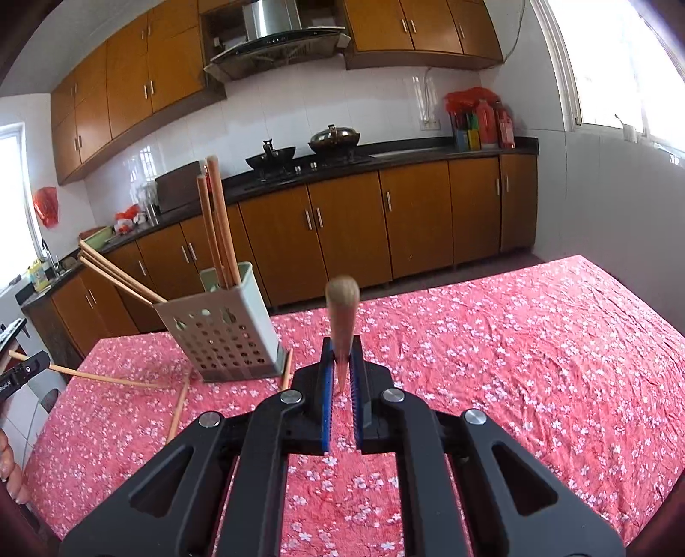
Depth estimate for the holder at 223,334, please.
28 centimeters
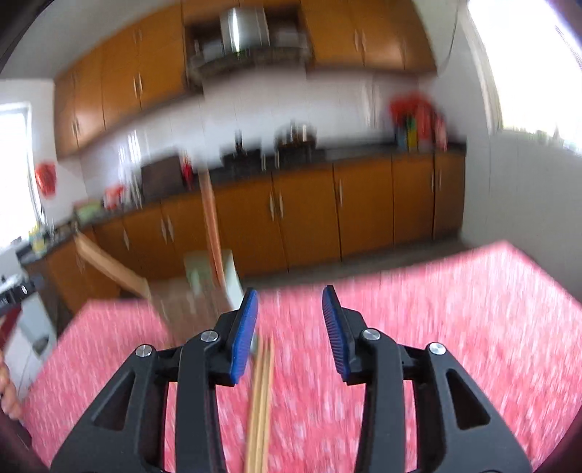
Depth estimate for the spot at 428,250, please.
152 centimeters
